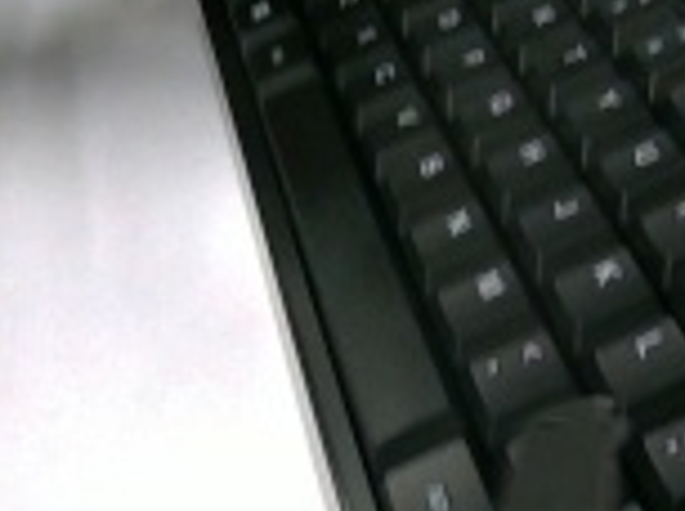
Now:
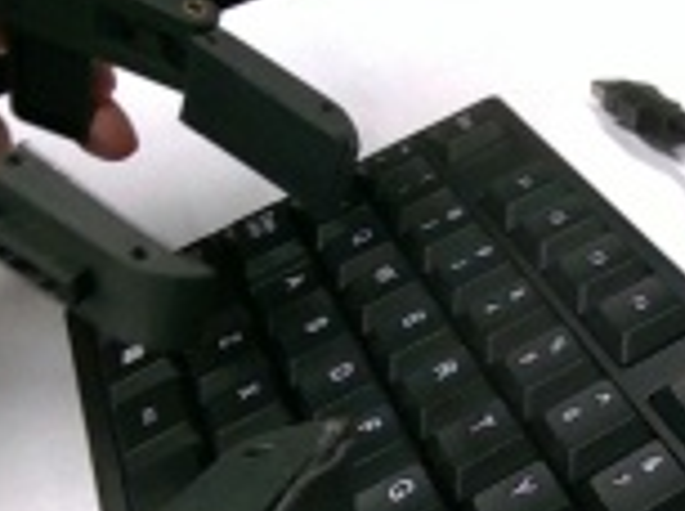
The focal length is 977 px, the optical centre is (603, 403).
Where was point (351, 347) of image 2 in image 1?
[457, 1]
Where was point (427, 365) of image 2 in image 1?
[526, 11]
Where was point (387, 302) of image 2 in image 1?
out of view
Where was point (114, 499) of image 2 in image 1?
[249, 123]
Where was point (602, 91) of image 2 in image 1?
out of view
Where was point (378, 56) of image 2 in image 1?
out of view
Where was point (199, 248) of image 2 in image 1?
out of view
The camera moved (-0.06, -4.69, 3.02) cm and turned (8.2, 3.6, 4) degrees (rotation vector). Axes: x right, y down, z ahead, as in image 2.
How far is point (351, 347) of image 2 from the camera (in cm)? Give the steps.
Match in image 1: (457, 1)
Lens distortion: small
Without the rotation = (457, 1) rotated by (-8.2, -3.6, -4) degrees = (380, 165)
Shift in y = 165 − 347 = -182 px
Pixels from centre = 165 − 403 = -238 px
Depth = (focal length × move down − pixels from centre × move ahead) ÷ shift = (977 × (-4.69) − (-238) × 3.02) ÷ (-182) = (-4582.13 − (-718.76)) ÷ (-182) = -3863.37 ÷ (-182) = 21.2 cm
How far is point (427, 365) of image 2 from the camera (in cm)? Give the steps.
Match in image 1: (526, 11)
Lens distortion: small
Without the rotation = (526, 11) rotated by (-8.2, -3.6, -4) degrees = (447, 171)
Shift in y = 171 − 365 = -194 px
Pixels from centre = 171 − 403 = -232 px
Depth = (focal length × move down − pixels from centre × move ahead) ÷ shift = (977 × (-4.69) − (-232) × 3.02) ÷ (-194) = (-4582.13 − (-700.64)) ÷ (-194) = -3881.49 ÷ (-194) = 20.0 cm
